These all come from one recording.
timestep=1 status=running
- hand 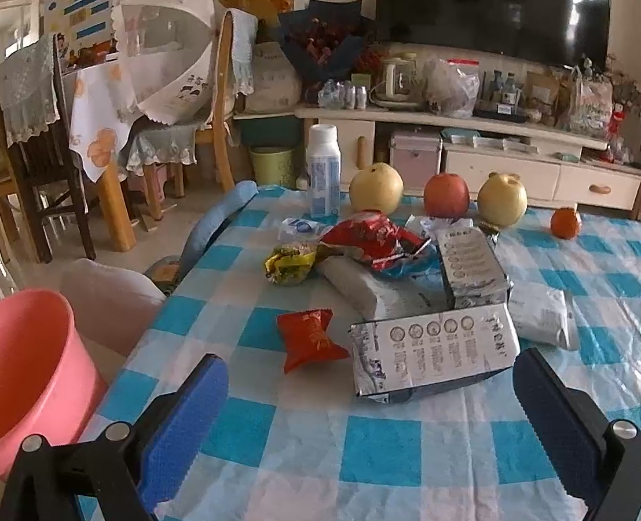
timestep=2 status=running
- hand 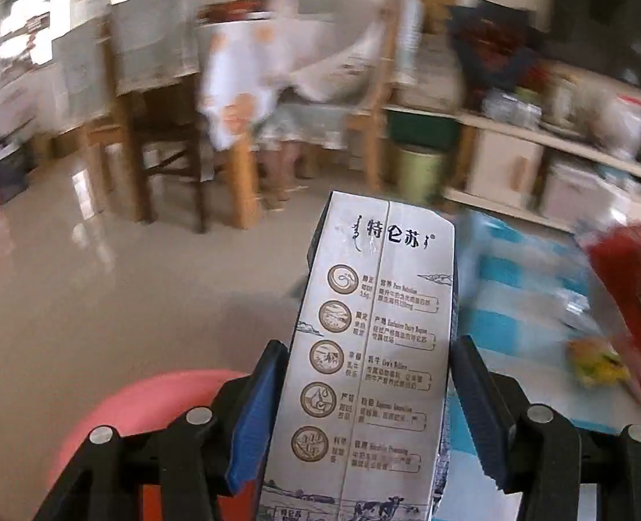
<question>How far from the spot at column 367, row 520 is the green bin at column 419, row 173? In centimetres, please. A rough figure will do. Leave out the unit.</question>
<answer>150</answer>
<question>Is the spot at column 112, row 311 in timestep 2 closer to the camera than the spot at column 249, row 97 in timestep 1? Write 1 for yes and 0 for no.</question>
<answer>1</answer>
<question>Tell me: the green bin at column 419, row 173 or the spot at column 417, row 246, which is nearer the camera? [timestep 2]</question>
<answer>spot at column 417, row 246</answer>
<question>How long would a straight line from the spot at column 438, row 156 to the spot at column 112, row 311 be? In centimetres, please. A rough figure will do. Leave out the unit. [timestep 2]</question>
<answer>138</answer>
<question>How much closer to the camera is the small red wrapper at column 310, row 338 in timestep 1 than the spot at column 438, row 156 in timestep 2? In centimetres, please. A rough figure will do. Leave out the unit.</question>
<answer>110</answer>
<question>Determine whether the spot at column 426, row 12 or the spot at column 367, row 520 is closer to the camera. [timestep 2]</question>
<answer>spot at column 367, row 520</answer>
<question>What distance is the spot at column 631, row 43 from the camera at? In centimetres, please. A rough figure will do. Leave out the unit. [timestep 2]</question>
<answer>85</answer>
